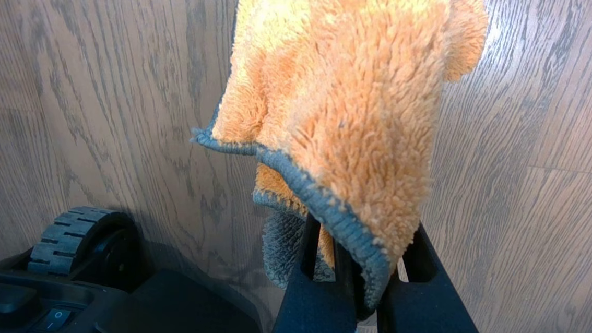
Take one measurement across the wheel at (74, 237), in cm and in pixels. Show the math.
Physical size ≈ 6.1 cm
Endpoints: (59, 215), (87, 255)
Apparent size = √((87 − 59)² + (255 − 215)²) = 49 px
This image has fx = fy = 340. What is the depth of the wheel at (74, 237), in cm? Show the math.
Distance = focal length × physical size / apparent size = 340 × 6.1 / 49 = 42.3 cm
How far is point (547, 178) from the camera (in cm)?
43.4
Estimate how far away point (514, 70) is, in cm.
38.3
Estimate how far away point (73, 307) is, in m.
0.354
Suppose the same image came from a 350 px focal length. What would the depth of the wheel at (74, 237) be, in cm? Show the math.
Distance = focal length × physical size / apparent size = 350 × 6.1 / 49 = 43.6 cm
